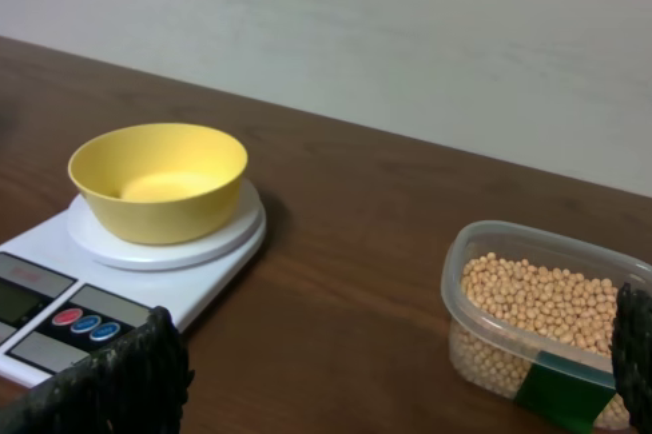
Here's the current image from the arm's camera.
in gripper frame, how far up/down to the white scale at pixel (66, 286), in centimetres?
10.4 centimetres down

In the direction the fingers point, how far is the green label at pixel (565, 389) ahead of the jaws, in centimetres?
about 9.9 centimetres

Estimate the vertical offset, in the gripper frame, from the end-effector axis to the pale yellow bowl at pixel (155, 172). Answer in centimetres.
6.5 centimetres down

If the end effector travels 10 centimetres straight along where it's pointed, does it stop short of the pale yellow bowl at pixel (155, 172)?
yep

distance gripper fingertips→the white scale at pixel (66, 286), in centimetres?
about 28.4 centimetres

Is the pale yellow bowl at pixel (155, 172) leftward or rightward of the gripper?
left

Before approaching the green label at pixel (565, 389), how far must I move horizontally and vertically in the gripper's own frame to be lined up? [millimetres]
99 millimetres to the right / 126 millimetres down

